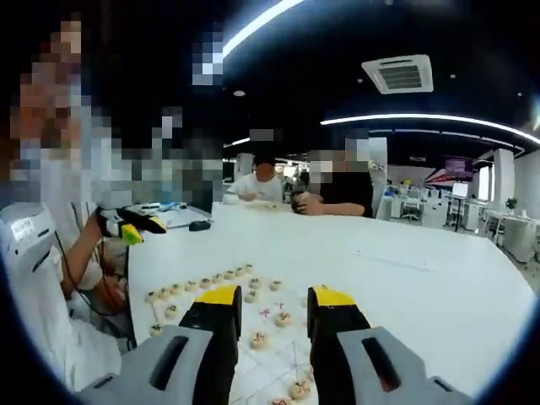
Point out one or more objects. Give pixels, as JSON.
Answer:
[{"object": "chessboard", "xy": [278, 359]}]

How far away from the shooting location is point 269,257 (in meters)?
0.482

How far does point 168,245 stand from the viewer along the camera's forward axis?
51.0 cm

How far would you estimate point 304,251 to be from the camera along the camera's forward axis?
52.7cm

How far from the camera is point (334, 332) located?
6.1 cm

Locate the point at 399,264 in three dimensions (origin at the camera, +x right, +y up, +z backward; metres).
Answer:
(0.355, -0.171, -0.388)

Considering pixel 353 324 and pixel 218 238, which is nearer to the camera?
pixel 353 324

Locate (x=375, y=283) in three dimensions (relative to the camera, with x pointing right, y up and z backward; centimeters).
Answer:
(22.7, -17.7, -31.8)

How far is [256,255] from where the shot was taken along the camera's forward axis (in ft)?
1.622

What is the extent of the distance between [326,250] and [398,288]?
0.900 feet

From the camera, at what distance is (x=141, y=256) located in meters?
0.397

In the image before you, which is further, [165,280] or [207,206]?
[207,206]

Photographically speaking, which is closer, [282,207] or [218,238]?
[218,238]

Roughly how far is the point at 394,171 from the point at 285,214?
4.599 m

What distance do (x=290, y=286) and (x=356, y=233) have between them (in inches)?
19.32

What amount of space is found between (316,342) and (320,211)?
1.051 metres

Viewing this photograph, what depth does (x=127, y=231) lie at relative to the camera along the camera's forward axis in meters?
0.211

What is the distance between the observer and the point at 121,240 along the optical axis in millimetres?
211
